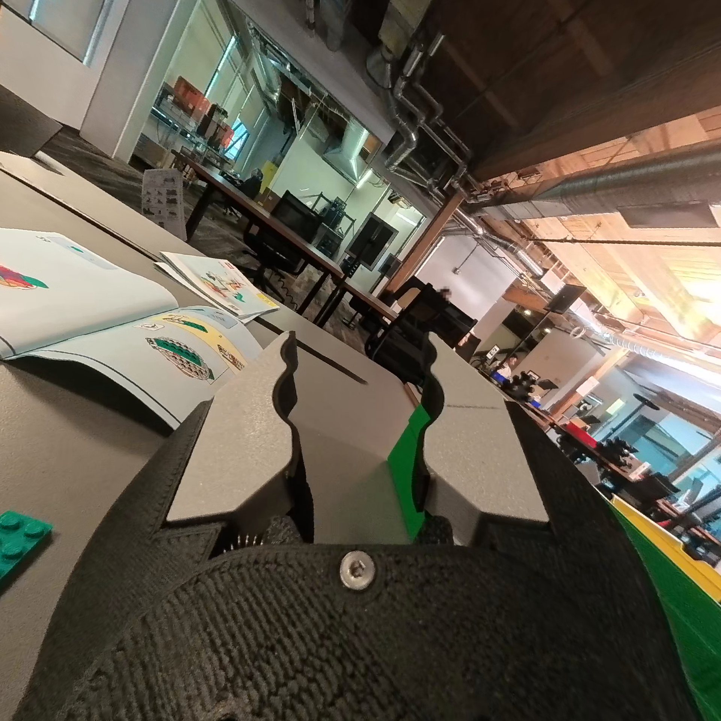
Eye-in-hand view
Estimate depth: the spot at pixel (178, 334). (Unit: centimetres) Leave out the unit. 23.8
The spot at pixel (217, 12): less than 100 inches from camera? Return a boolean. false
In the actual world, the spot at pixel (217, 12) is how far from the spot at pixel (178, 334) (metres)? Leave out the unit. 6.783
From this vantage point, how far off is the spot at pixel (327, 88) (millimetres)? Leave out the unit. 4063
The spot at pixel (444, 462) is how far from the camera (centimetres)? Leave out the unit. 7.3
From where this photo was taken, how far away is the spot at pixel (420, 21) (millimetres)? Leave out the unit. 2710
